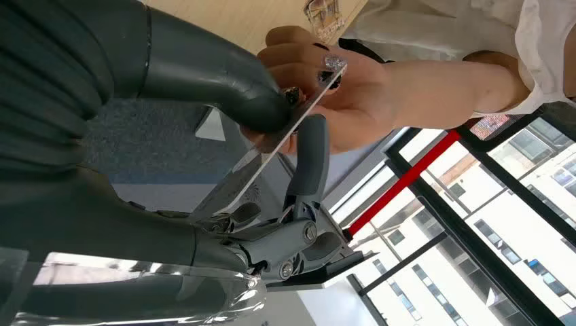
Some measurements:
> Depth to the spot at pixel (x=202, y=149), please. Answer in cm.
174 centimetres
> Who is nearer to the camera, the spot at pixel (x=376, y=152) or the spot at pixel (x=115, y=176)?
the spot at pixel (x=115, y=176)
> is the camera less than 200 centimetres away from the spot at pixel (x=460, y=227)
no
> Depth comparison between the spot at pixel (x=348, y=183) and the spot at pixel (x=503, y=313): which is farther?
the spot at pixel (x=348, y=183)
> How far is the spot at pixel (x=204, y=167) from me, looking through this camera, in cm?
188 centimetres
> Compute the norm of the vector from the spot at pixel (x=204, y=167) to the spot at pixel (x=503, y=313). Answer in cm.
298 centimetres
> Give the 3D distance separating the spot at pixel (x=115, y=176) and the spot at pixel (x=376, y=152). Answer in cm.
274 centimetres
